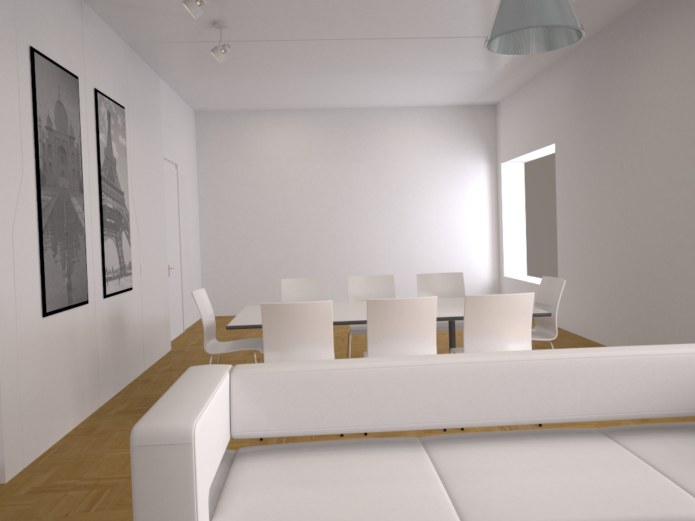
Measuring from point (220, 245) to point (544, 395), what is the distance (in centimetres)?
849

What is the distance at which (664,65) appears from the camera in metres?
5.45

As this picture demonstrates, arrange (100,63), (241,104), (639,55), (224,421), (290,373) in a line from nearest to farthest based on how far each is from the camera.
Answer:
(224,421)
(290,373)
(100,63)
(639,55)
(241,104)

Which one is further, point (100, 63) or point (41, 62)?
point (100, 63)

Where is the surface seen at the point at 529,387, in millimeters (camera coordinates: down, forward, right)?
(546, 2362, 713)

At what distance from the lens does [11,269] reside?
360cm

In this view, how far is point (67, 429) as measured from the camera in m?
4.30

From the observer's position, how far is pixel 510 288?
10.0 meters

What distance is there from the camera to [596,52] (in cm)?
673

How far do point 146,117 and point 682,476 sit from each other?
6111 mm

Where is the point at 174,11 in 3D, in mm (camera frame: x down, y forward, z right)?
(-2039, 5195, -1491)

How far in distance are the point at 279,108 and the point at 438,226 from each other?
3392 millimetres

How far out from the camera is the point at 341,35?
5971 millimetres

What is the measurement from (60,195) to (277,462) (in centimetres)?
294

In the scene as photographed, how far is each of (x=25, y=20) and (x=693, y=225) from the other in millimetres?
5312

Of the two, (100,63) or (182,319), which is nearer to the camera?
(100,63)

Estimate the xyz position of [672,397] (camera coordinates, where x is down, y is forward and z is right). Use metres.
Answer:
(0.59, 2.38, 1.29)

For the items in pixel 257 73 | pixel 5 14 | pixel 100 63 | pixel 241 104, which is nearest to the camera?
pixel 5 14

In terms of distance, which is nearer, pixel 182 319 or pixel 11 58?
pixel 11 58

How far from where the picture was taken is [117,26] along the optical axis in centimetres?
550

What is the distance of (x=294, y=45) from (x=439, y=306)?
3.13 meters

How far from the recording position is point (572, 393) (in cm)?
237

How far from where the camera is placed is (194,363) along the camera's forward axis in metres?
6.52
